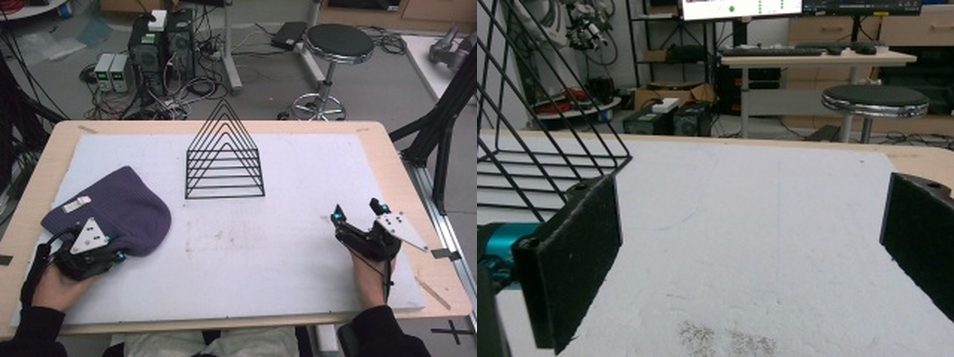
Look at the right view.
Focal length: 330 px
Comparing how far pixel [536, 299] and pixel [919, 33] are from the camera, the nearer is pixel [536, 299].
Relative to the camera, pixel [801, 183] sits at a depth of 0.3 metres.
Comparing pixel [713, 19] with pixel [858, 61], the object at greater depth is pixel [713, 19].
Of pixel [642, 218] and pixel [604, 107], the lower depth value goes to pixel [642, 218].
